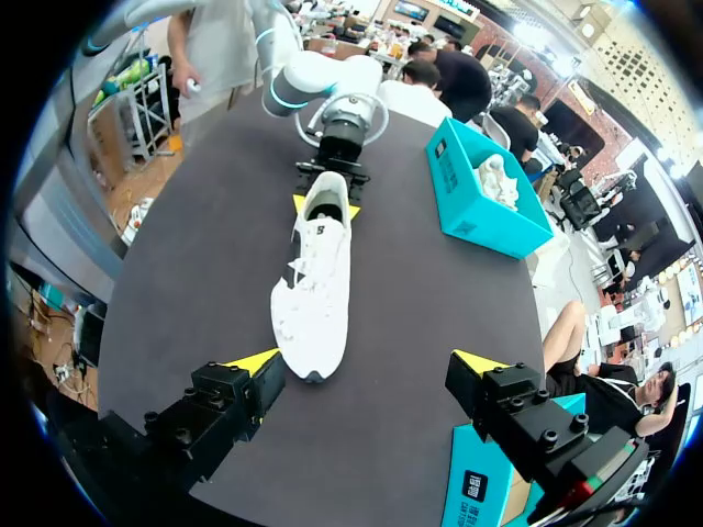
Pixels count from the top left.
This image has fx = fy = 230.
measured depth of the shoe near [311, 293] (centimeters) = 27.8
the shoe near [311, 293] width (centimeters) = 8.8
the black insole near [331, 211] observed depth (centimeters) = 37.0
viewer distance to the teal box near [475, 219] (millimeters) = 449
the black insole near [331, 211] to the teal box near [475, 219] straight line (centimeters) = 30.0
